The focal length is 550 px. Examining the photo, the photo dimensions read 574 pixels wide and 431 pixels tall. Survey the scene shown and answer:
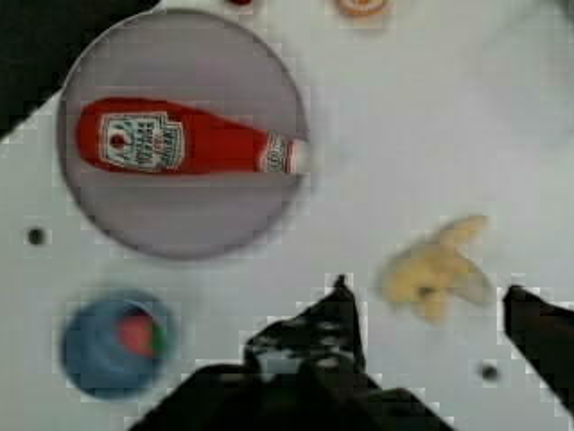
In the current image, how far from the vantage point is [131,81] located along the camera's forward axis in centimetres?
56.9

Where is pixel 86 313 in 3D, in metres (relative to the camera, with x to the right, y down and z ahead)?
(-0.204, 0.100, 0.587)

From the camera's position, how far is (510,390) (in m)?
0.564

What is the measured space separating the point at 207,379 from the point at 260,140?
0.457 metres

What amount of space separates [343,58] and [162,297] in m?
0.315

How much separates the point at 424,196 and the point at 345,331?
46.0cm

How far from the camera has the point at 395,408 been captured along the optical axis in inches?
3.27

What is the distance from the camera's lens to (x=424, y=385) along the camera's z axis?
0.570 metres

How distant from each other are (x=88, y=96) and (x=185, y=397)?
52.5 centimetres

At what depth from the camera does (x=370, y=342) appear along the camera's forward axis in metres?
0.575

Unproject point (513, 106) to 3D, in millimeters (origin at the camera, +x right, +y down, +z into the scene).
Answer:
(237, -114, 565)

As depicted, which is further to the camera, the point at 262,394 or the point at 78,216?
the point at 78,216

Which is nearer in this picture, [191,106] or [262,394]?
[262,394]

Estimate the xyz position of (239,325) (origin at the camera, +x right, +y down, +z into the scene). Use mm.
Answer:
(-49, 116, 586)

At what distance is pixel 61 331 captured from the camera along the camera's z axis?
0.593 m

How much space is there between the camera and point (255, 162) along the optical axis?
551mm

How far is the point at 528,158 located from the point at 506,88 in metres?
0.077

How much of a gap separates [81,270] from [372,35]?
39.1 centimetres

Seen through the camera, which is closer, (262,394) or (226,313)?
(262,394)

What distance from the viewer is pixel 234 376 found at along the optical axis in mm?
103

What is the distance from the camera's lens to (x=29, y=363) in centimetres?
59.7
